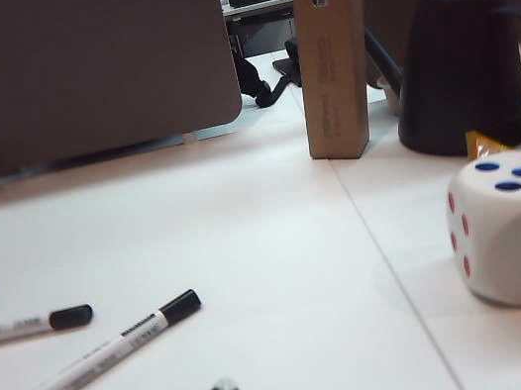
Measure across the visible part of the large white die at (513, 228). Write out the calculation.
Actual size ≈ 10.8 cm
Edge pixels: (513, 150), (513, 304)
Size in the image = 304 - 150 = 154 px
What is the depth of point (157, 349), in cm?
33.9
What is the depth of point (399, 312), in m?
0.32
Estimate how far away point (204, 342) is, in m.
0.34
